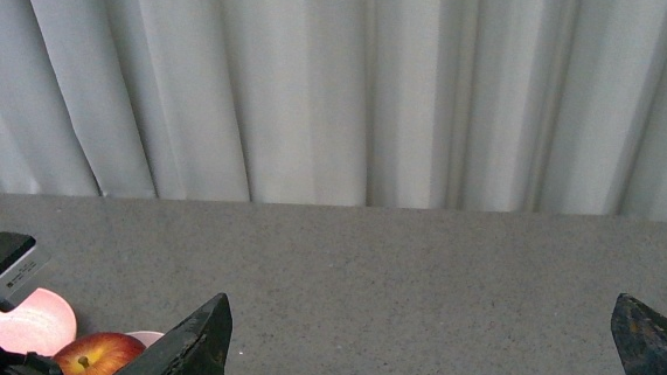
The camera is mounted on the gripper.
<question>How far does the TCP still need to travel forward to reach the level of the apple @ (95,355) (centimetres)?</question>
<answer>The apple @ (95,355): 15.9 centimetres.</answer>
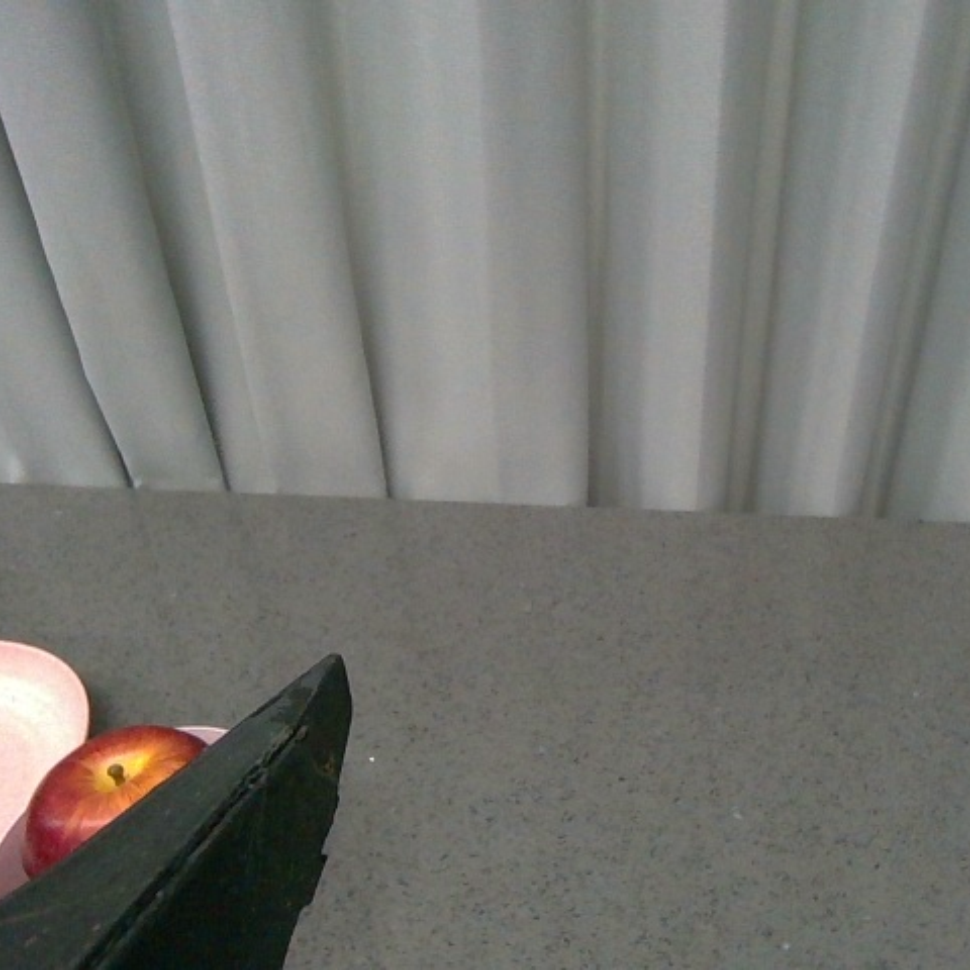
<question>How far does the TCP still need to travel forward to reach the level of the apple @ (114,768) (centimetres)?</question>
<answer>The apple @ (114,768): 15.0 centimetres.</answer>
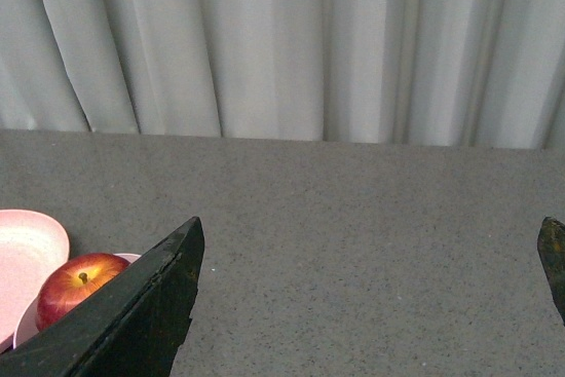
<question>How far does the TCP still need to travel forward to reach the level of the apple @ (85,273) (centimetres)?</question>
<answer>The apple @ (85,273): 15.2 centimetres.</answer>
